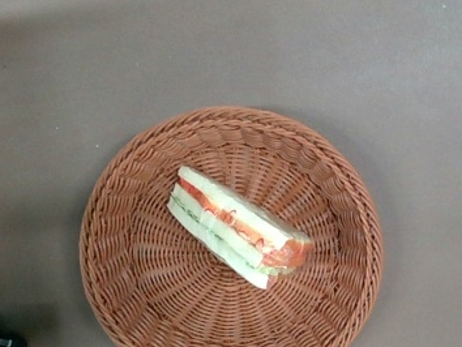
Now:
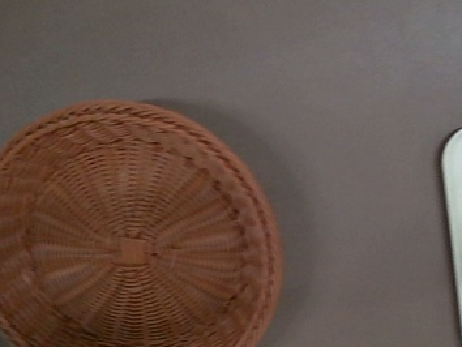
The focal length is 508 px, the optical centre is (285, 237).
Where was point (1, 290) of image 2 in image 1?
[106, 287]
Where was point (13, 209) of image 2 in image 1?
[121, 208]
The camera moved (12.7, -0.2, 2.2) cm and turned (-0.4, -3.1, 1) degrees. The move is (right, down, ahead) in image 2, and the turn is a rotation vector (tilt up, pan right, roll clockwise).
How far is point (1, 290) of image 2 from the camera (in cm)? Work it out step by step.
Match in image 1: (106, 287)
Lens distortion: small
Without the rotation = (106, 287) rotated by (0.4, 3.1, -1) degrees = (137, 285)
Parallax in x = 137 - 1 = 136 px
Pixels from centre = 137 - 285 = -148 px
Depth = (focal length * move right - pixels from centre * move ahead) / parallax = (508 * 12.7 - (-148) * 2.2) / 136 = (6451.6 - (-325.6)) / 136 = 6777.2 / 136 = 49.8 cm
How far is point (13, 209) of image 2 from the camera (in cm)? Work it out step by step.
Match in image 1: (121, 208)
Lens distortion: small
Without the rotation = (121, 208) rotated by (0.4, 3.1, -1) degrees = (150, 208)
Parallax in x = 150 - 13 = 137 px
Pixels from centre = 150 - 285 = -135 px
Depth = (focal length * move right - pixels from centre * move ahead) / parallax = (508 * 12.7 - (-135) * 2.2) / 137 = (6451.6 - (-297)) / 137 = 6748.6 / 137 = 49.3 cm
